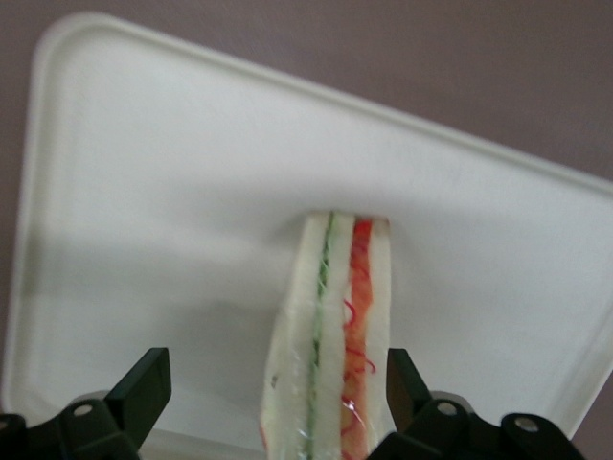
### camera-to-cream tray at [172, 172] minus camera-to-sandwich at [330, 335] (cm)? No need to be exact.
4 cm

### From the camera's viewpoint, is the spot at pixel [121, 421] closer in than the spot at pixel [249, 388]?
A: No B: Yes
B

### Depth reading at the spot at pixel [167, 140]?
A: 21 cm B: 199 cm C: 44 cm D: 94 cm
A

